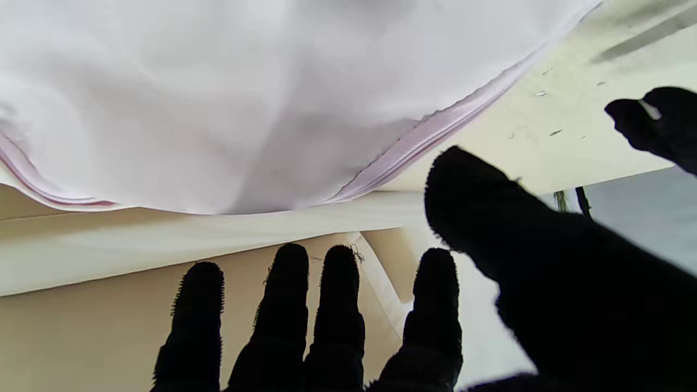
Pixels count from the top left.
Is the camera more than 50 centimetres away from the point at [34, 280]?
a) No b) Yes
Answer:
a
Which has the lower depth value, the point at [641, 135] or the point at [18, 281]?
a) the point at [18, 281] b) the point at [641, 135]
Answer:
b
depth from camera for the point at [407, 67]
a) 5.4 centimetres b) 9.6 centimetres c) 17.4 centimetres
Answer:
c
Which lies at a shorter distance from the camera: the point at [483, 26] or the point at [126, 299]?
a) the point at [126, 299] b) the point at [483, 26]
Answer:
b
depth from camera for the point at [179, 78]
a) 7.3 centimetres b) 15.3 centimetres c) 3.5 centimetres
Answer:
b
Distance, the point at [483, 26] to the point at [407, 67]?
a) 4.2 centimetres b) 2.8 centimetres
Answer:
a
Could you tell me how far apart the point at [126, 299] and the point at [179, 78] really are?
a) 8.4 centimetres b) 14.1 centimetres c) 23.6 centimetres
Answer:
c
